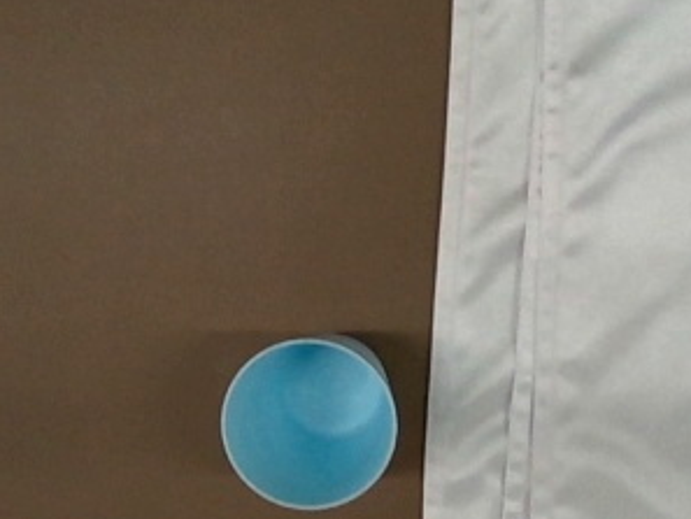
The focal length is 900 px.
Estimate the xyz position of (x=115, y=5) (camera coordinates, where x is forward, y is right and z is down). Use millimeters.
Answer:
(475, -114, -127)

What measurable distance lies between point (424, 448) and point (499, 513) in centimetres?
5.3

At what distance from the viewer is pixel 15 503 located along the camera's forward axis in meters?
0.498

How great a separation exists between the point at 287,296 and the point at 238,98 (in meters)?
0.104

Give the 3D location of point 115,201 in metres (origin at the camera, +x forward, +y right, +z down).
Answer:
(0.482, -0.117, -0.029)

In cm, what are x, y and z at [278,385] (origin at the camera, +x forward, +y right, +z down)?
(47.6, -3.4, 6.6)

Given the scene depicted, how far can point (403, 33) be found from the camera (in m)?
0.460

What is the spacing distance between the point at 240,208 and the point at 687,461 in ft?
0.882

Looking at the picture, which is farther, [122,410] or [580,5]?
[122,410]

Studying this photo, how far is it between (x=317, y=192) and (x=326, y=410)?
0.114m

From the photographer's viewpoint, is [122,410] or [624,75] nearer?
[624,75]

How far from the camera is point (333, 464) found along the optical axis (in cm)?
44.5

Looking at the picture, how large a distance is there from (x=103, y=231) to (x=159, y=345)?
0.215 ft

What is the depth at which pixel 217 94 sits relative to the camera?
0.472 metres

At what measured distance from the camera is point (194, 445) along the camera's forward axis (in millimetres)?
486

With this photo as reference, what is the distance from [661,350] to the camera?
45.3 cm

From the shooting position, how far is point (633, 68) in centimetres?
44.5

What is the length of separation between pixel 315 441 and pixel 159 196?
0.150 metres

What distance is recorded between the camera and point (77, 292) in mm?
487

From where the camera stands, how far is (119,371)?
48.8cm

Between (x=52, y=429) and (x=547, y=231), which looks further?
(x=52, y=429)
